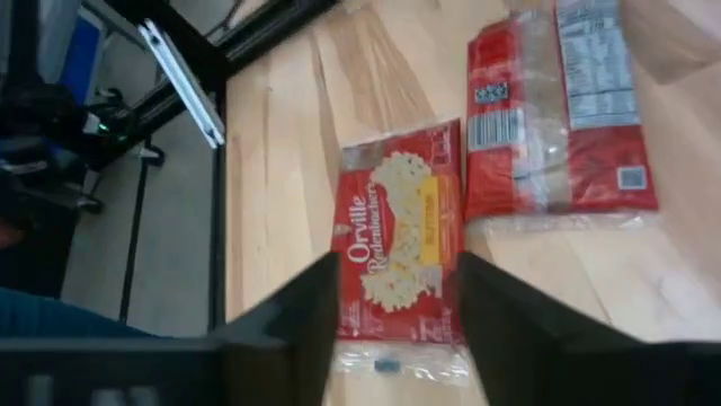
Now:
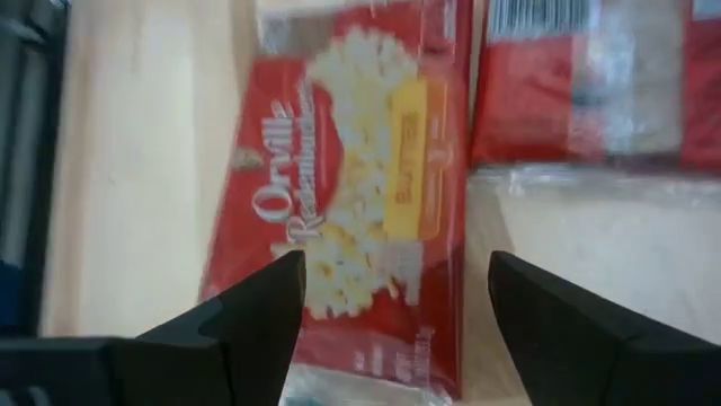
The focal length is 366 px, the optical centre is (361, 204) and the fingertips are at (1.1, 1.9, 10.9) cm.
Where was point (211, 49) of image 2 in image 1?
[313, 167]
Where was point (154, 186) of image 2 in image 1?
[287, 248]
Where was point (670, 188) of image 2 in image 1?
[570, 222]
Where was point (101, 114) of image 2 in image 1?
[249, 209]
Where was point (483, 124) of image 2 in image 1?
[470, 197]
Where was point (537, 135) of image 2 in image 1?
[498, 200]
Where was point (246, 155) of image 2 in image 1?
[341, 228]
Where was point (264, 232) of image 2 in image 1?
[355, 269]
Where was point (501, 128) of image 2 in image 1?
[479, 198]
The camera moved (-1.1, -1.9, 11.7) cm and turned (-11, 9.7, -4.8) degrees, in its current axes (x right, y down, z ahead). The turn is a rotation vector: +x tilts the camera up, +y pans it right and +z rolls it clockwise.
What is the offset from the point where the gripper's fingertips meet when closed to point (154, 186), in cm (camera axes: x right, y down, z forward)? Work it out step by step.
Match in image 1: (287, 248)
Lens distortion: small
With the camera's turn undone = (287, 248) rotated by (11, -9.7, 4.8) degrees = (219, 168)
Disparity in x = 219 - 154 = 65 px
Pixels from centre = 219 - 361 = -142 px
Depth = (focal length * move right - pixels from centre * move ahead) / disparity = (366 * (-1.1) - (-142) * 11.7) / 65 = (-402.6 - (-1661.4)) / 65 = 1258.8 / 65 = 19.4 cm
Right of the camera = (x - centre x) * depth / focal length = (154 - 361) * 19.4 / 366 = -11.0 cm
Down from the camera = (y - centre y) * depth / focal length = (186 - 204) * 19.4 / 366 = -1.0 cm
Offset = (right, down, depth) - fingertips = (-11.0, -1.0, 19.4) - (1.1, 1.9, 10.9) = (-12.1, -2.9, 8.5) cm
Between the fingers? no
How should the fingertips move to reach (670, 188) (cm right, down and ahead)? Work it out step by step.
Match in image 1: (570, 222)
Lens distortion: small
With the camera's turn undone = (570, 222) rotated by (11, -9.7, 4.8) degrees = (496, 166)
Disparity in x = 496 - 670 = -174 px
Pixels from centre = 496 - 361 = 135 px
Depth = (focal length * move right - pixels from centre * move ahead) / disparity = (366 * (-1.1) - 135 * 11.7) / (-174) = (-402.6 - 1579.5) / (-174) = -1982.1 / (-174) = 11.4 cm
Right of the camera ≈ 9.8 cm
Down from the camera ≈ -0.5 cm
Offset = (right, down, depth) - fingertips = (9.8, -0.5, 11.4) - (1.1, 1.9, 10.9) = (8.7, -2.4, 0.5) cm
Between the fingers? no
